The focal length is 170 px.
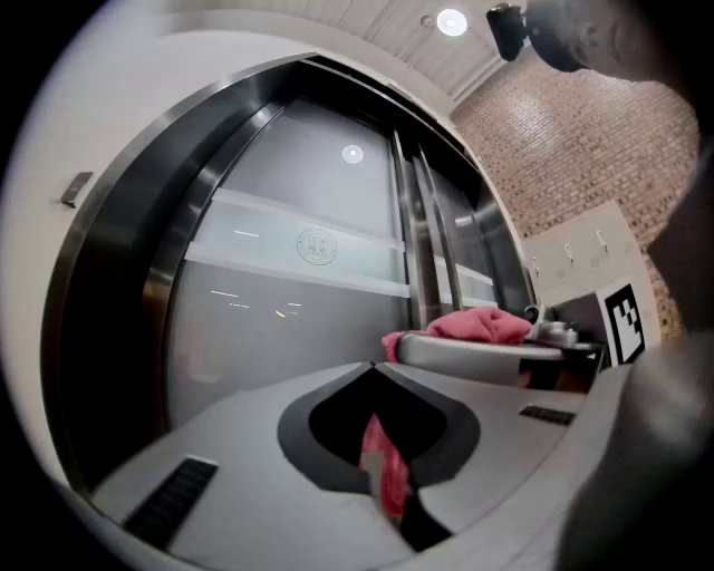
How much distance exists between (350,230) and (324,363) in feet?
1.443

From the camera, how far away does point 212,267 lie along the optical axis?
0.351 m

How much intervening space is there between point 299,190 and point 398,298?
52.9 cm

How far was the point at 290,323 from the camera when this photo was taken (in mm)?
408

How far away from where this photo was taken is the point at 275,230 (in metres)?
0.461

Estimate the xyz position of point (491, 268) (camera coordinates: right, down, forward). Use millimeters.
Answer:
(928, -106, 1058)

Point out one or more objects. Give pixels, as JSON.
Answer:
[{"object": "brick wall", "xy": [580, 157]}]

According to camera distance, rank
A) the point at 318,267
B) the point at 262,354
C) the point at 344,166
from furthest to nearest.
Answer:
the point at 344,166 > the point at 318,267 > the point at 262,354

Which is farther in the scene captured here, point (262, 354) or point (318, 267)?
point (318, 267)

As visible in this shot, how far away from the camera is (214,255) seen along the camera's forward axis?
360 mm

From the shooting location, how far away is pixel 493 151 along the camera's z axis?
1.576 metres

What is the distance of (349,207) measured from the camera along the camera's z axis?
61.5 centimetres

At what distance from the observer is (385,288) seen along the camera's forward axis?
57.2 centimetres

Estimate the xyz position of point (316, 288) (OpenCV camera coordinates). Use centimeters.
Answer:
(-13.7, 1.6, 46.8)

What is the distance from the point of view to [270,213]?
467mm

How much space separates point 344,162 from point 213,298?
2.486 feet

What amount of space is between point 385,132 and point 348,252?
1.117 m

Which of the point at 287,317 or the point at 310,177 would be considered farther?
the point at 310,177
